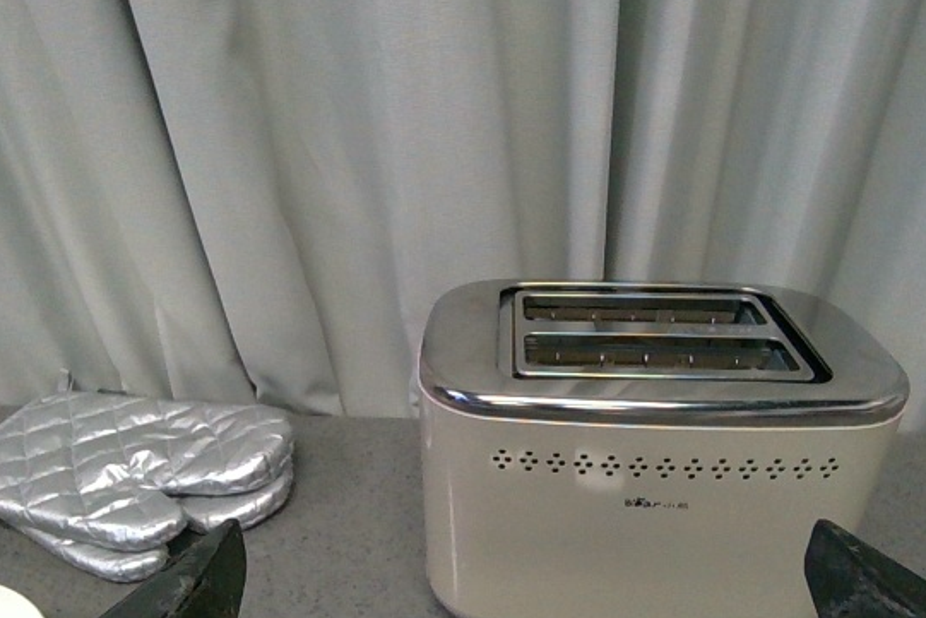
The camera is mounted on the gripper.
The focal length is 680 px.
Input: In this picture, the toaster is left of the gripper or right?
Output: right
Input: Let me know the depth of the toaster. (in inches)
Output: approximately 12.7 inches
